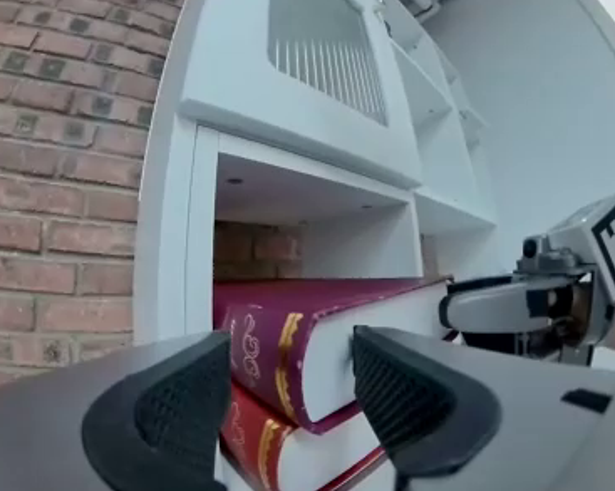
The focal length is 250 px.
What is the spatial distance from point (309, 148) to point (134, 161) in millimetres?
349

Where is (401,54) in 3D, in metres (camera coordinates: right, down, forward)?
(0.200, -0.390, 0.421)

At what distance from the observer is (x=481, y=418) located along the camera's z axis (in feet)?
0.14

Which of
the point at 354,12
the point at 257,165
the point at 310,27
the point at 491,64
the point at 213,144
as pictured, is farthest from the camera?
the point at 491,64

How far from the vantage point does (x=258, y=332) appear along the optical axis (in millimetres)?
115

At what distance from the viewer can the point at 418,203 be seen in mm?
416

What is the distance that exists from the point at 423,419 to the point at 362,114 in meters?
0.27

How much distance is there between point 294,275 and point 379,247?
0.840 ft

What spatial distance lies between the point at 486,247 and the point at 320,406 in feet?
3.10

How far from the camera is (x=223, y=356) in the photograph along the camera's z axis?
90 millimetres

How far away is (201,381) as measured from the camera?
0.08 meters

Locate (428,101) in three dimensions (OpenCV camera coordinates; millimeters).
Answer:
(331, -381, 580)

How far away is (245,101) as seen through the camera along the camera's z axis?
0.15m

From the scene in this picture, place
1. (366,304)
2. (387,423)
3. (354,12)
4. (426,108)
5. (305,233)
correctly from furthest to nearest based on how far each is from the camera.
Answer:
(426,108), (305,233), (354,12), (366,304), (387,423)

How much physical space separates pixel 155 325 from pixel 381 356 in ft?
0.39

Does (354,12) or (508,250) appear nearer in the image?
(354,12)

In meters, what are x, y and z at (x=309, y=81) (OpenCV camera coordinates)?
(0.003, -0.153, 0.206)

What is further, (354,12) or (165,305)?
(354,12)

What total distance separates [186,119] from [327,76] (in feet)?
0.53

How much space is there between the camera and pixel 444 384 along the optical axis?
0.06 metres

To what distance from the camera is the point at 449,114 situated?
61.6 cm

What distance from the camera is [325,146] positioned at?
0.679 ft

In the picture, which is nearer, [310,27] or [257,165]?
[257,165]
